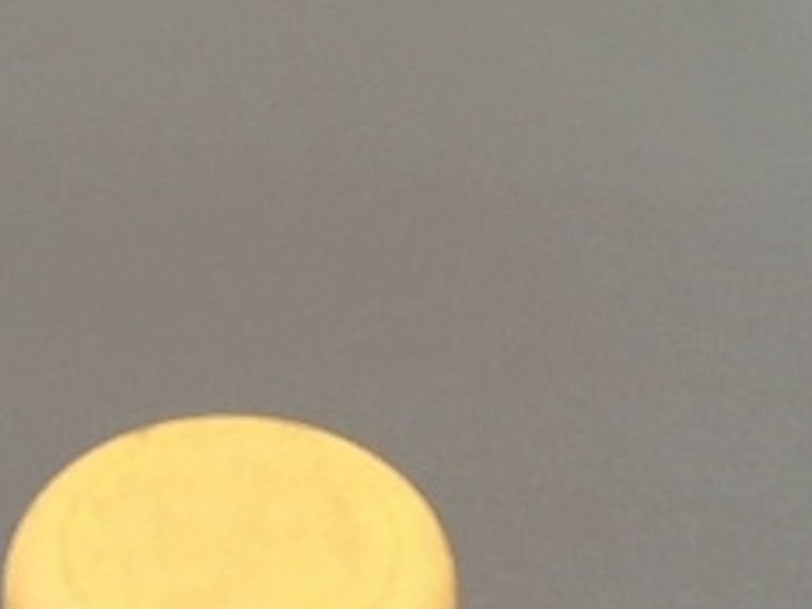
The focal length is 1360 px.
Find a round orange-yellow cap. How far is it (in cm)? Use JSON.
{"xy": [225, 582], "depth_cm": 10.8}
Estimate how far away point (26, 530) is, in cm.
11.4
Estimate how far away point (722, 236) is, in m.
0.298
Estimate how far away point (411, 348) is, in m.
0.262
